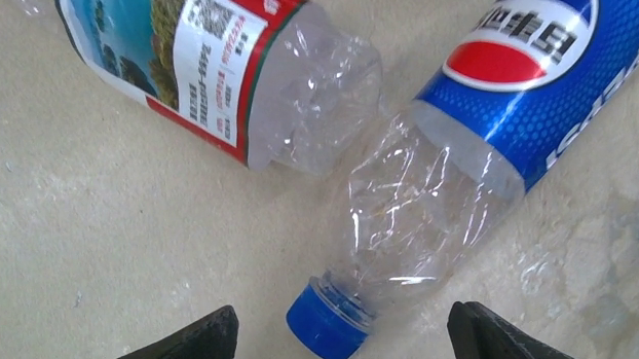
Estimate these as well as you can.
An arm moving in from the image's right side grabs the first object it reaches horizontally. Which is it, the cap near x=328, y=334 or the bottle near x=552, y=51? -> the bottle
To centre the bottle near x=552, y=51 in the shot, which way should the camera pan, right or left? -> right
If objects in the photo were listed from top to bottom, which of the bottle near x=552, y=51 or the cap near x=328, y=334 would come later? -> the cap
Suppose the photo is turned upside down. Does the cap near x=328, y=334 end up nearer the bottom than the bottle near x=552, y=51? -> no
